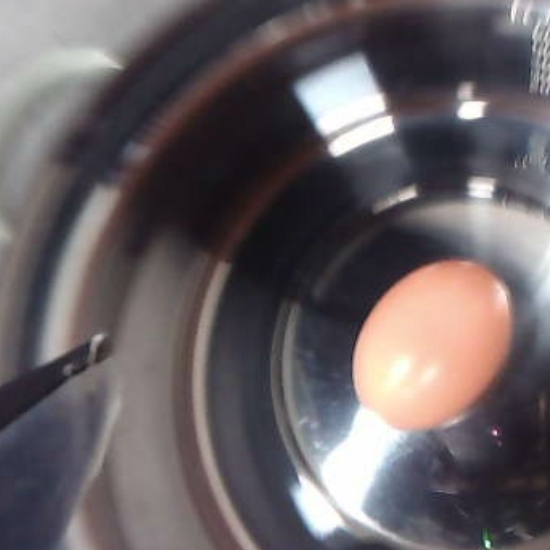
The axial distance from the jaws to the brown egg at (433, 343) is 3 in.
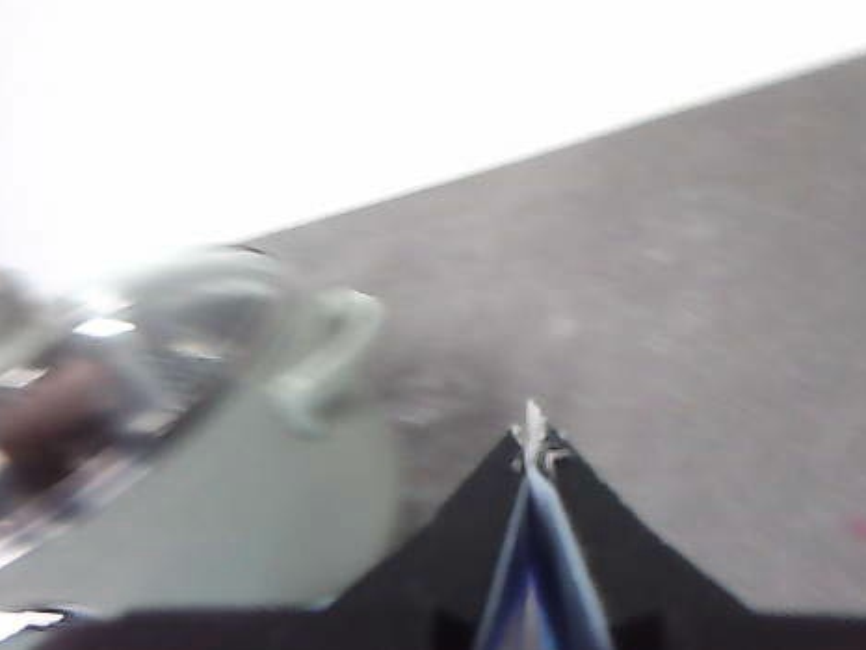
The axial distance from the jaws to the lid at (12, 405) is 8 in.
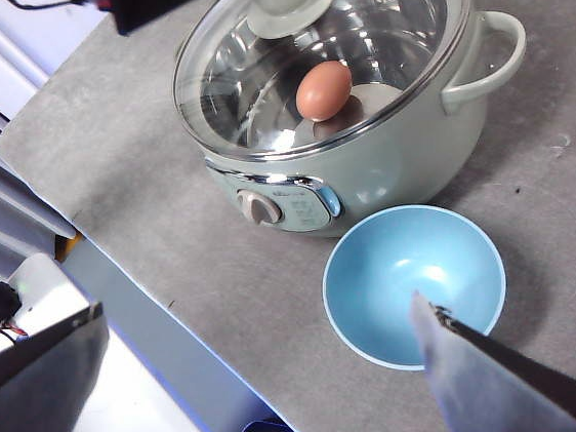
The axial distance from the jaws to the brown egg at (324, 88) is 11 in.
